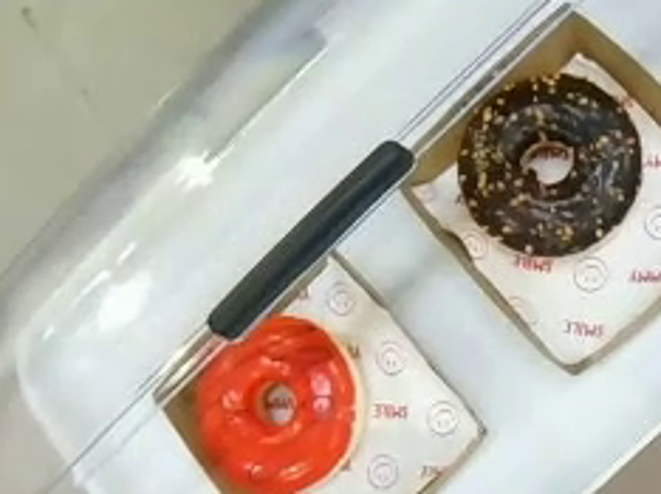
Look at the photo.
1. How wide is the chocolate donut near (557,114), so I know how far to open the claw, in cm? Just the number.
9.0
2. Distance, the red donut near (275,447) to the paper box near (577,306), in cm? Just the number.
17.0
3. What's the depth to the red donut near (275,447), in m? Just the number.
0.519
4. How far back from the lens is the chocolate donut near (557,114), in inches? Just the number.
19.6
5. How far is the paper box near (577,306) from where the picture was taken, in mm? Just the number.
511
